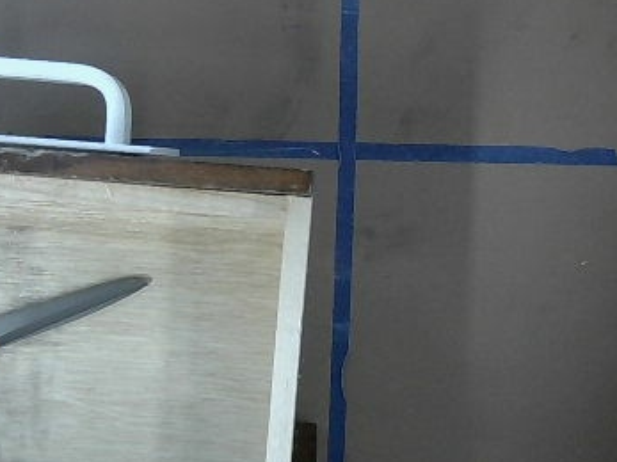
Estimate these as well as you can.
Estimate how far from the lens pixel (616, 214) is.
478 millimeters
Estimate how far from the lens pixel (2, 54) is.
469 millimeters
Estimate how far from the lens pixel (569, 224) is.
480 millimeters
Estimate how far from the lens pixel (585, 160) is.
472 millimeters
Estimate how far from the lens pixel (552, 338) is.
493 millimeters
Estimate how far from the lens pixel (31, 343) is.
382 millimeters
